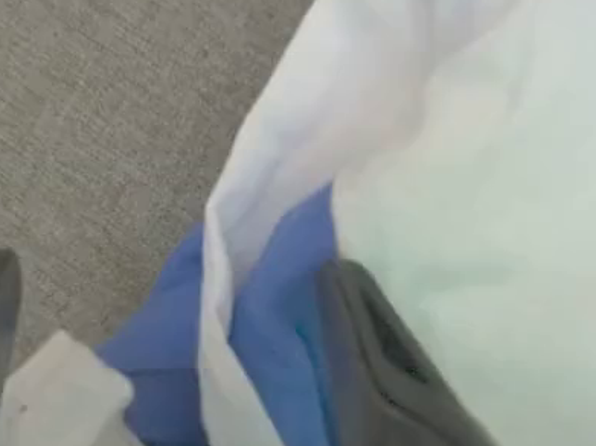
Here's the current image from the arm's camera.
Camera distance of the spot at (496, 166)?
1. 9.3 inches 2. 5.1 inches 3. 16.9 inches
2
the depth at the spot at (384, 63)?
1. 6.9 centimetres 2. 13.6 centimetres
2
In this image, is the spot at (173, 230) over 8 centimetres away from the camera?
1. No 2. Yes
2
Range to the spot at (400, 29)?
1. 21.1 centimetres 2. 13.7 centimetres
2
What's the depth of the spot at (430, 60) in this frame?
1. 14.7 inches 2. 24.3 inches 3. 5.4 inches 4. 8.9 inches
3
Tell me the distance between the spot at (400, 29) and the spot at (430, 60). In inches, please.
0.3 inches
